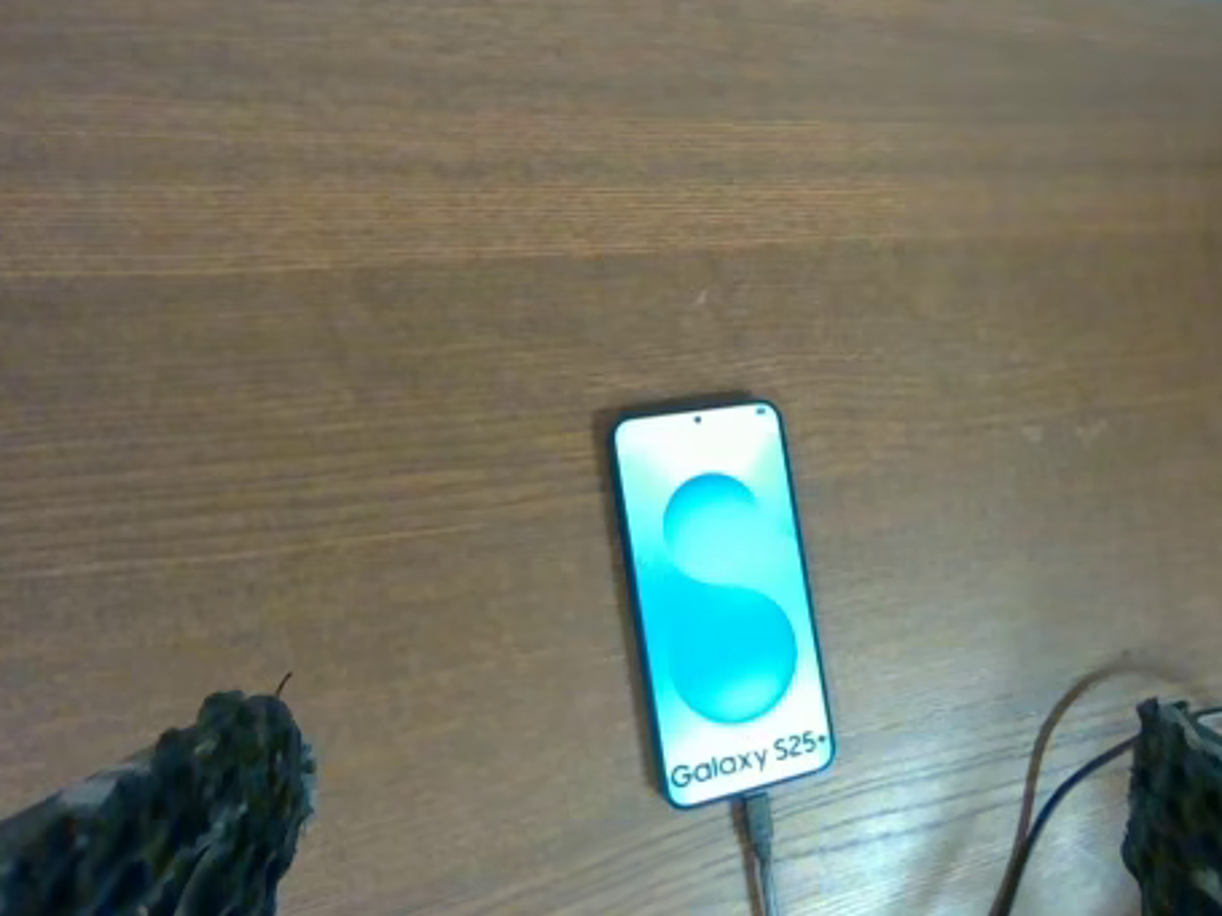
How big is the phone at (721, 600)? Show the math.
Real span ≈ 15.6 cm
Edge pixels: (690, 410), (752, 787)
Apparent span = √((752 − 690)² + (787 − 410)²) = 382 px
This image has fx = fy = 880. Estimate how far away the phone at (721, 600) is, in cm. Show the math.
Depth = focal length × real span / apparent span = 880 × 15.6 / 382 = 35.9 cm
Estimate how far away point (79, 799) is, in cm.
6.9
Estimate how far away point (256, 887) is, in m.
0.086
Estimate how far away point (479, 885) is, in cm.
32.2
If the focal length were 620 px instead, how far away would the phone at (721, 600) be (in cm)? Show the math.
Depth = focal length × real span / apparent span = 620 × 15.6 / 382 = 25.3 cm
